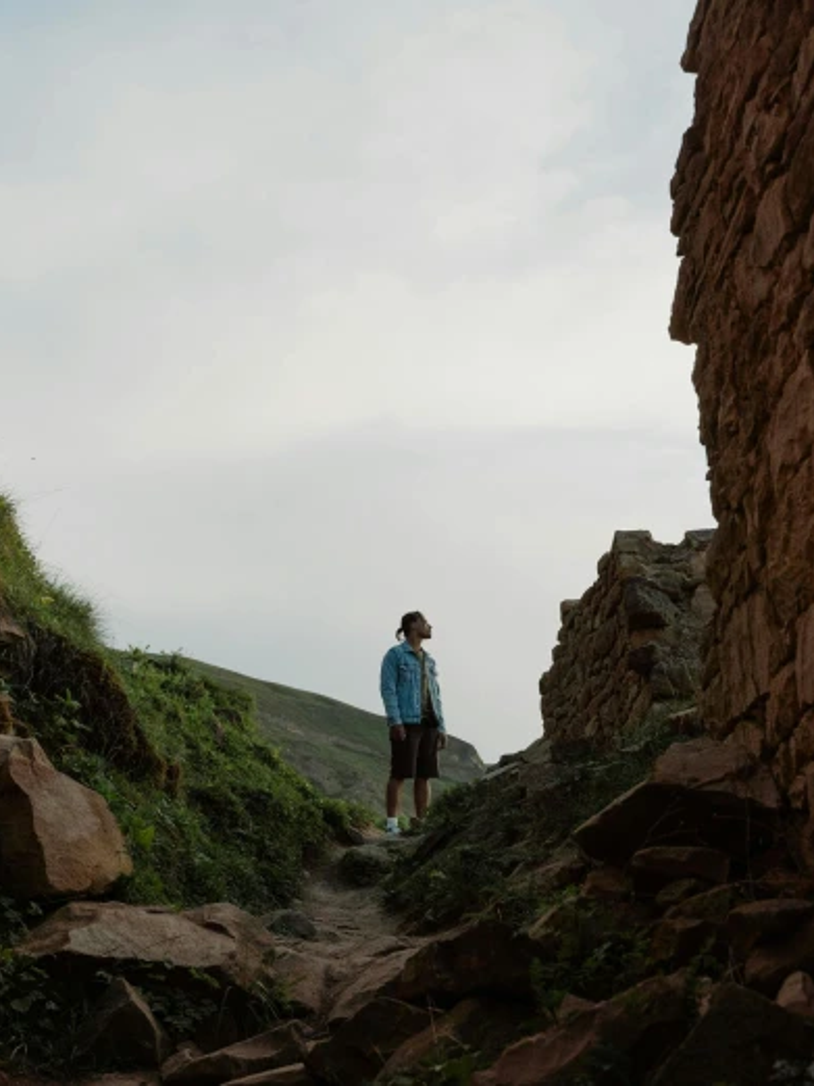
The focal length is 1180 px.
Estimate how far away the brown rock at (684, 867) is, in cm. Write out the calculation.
Edges: (627, 872), (729, 860)
Physical size ≈ 36.4 cm
Size in the image = √((729 − 627)² + (872 − 860)²) = 103 px
Depth = focal length × physical size ÷ size in the image = 1180 × 36.4 ÷ 103 = 417.0 cm
